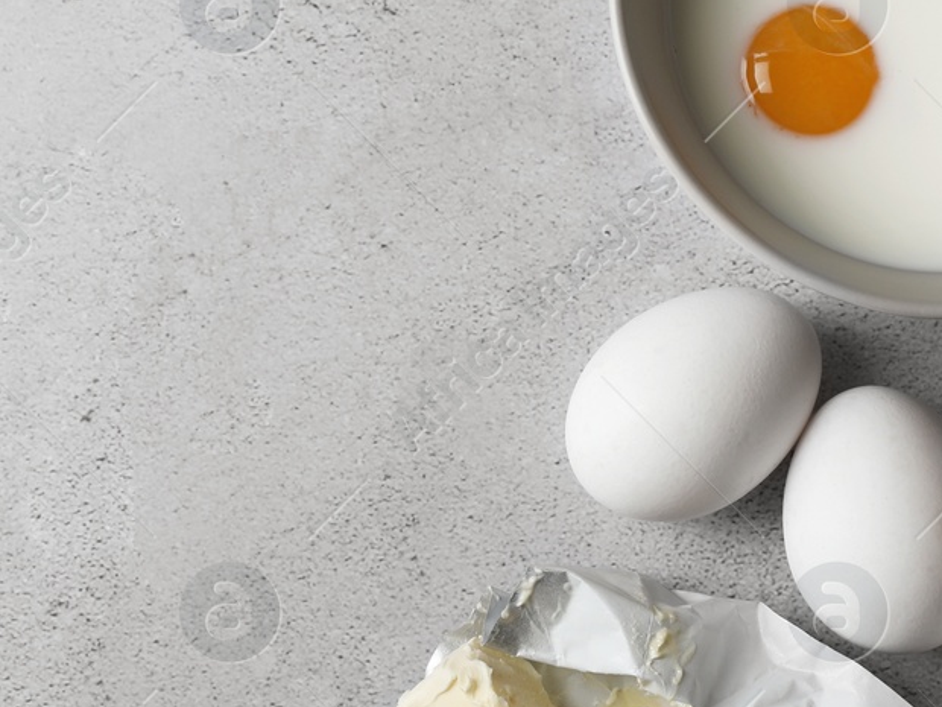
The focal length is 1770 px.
**What distance is the white egg at pixel column 886, row 520 from the camera at?**
0.383 meters or so.

**Point column 75, row 38 to the white egg at pixel column 886, row 520, how far?**
Around 0.225 meters, point to point.

**camera to point column 813, row 452 distance pls**
0.394 meters or so.

